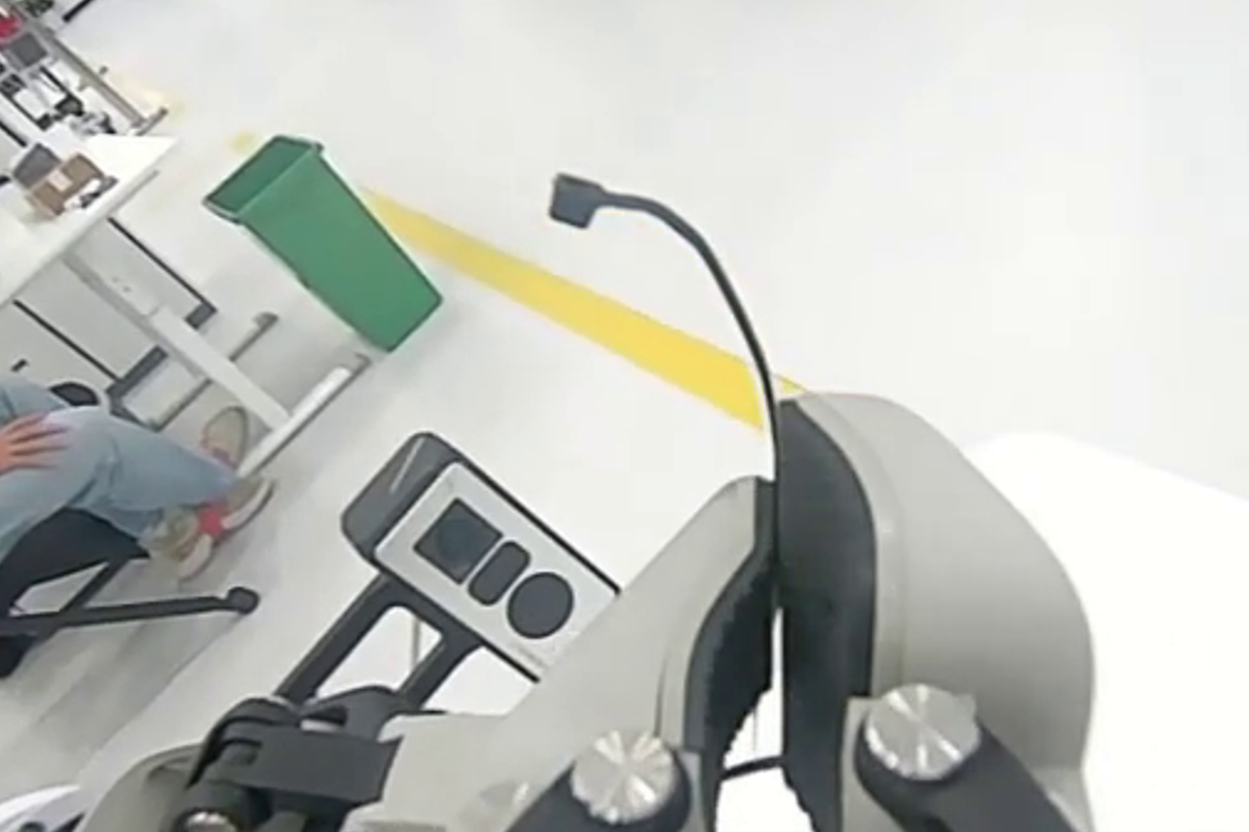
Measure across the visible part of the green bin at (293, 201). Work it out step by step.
Real span ≈ 49.8 cm
Edge pixels: (246, 159), (408, 333)
Apparent span = √((408 − 246)² + (333 − 159)²) = 238 px
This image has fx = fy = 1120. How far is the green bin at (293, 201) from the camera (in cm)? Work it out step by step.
Distance = focal length × real span / apparent span = 1120 × 49.8 / 238 = 234.4 cm
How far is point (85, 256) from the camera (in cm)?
243.0
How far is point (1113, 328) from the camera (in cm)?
151.2
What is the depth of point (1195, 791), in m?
0.388
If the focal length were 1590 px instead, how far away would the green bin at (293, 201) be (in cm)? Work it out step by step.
Distance = focal length × real span / apparent span = 1590 × 49.8 / 238 = 332.7 cm
